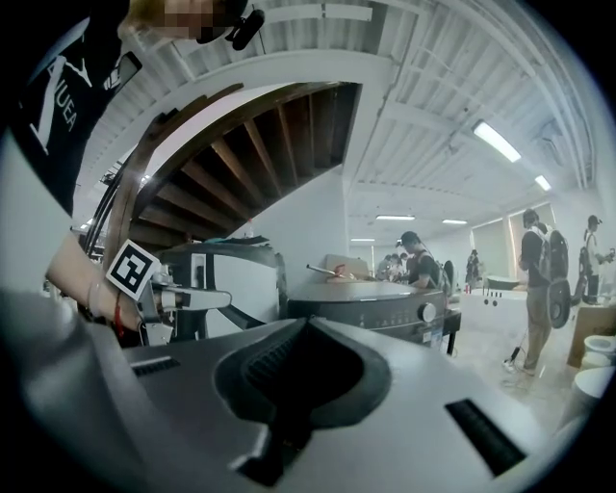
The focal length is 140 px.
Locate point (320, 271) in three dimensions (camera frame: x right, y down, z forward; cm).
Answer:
(9.0, 20.5, 127.8)

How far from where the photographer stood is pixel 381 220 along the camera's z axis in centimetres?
420.6

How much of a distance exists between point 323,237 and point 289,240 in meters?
0.479

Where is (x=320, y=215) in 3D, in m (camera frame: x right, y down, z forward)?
(0.143, -0.467, 2.013)

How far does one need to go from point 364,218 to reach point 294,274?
3259 mm

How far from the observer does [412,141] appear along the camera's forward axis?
1520 mm

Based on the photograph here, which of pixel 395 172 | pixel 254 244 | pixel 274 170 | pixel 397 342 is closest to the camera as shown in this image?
pixel 397 342

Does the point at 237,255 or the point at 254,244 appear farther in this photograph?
the point at 254,244

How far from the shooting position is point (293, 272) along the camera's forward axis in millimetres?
1916

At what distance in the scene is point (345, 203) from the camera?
83.60 inches

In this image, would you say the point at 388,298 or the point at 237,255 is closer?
the point at 388,298

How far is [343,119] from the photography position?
1302 mm

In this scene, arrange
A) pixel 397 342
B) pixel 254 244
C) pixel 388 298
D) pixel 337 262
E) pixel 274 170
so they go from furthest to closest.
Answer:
1. pixel 337 262
2. pixel 274 170
3. pixel 254 244
4. pixel 388 298
5. pixel 397 342

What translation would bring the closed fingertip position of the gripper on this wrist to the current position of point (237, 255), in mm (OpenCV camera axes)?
(-321, -19, 506)

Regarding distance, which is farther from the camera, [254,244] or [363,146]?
[363,146]

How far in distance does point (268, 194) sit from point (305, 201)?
1.750 ft

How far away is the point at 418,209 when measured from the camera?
3.498 meters

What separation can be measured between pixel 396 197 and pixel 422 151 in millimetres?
1493

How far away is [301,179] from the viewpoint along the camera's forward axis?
197.6 cm

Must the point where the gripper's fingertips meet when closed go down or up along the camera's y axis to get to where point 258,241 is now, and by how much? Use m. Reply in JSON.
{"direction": "up", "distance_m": 0.093}

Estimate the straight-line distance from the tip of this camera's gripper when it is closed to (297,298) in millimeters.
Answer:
378

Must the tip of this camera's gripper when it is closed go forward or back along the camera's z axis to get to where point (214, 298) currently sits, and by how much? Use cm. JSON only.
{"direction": "forward", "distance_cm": 8.6}

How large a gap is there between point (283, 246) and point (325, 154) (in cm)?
135.3

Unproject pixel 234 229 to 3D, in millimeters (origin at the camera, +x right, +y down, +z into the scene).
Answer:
(-1077, -264, 1916)

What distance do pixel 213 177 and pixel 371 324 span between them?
158.7 cm

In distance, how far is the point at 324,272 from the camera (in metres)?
1.325

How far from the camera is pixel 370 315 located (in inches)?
16.27
